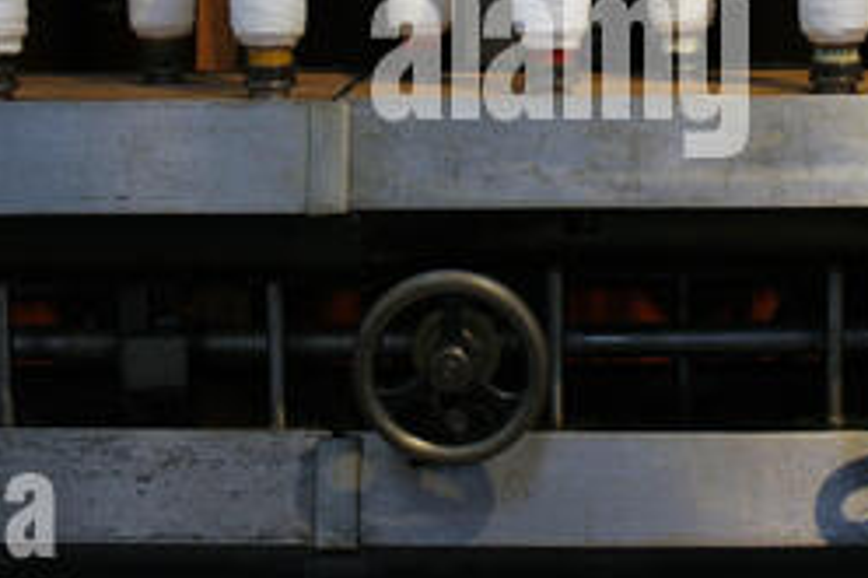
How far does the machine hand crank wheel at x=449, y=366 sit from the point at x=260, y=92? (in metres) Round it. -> The distance is about 0.28 metres.
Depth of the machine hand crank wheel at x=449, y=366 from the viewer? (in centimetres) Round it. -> Estimated at 195 centimetres.
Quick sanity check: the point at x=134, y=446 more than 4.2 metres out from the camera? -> No
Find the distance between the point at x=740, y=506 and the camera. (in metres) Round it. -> Close to 2.00 metres.
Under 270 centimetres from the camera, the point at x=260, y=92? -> Yes
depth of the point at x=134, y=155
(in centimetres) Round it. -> Its depth is about 197 centimetres.
